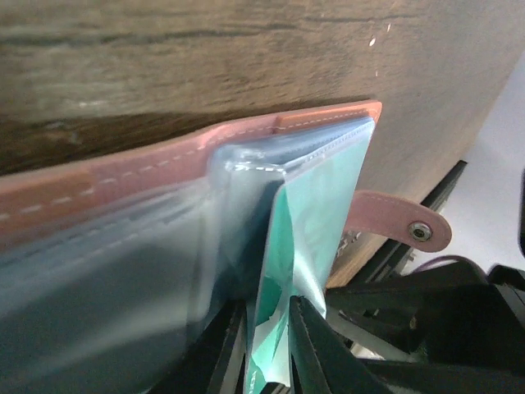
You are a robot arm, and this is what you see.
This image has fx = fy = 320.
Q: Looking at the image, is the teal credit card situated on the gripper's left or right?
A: Right.
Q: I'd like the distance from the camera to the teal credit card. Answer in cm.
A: 9.4 centimeters.
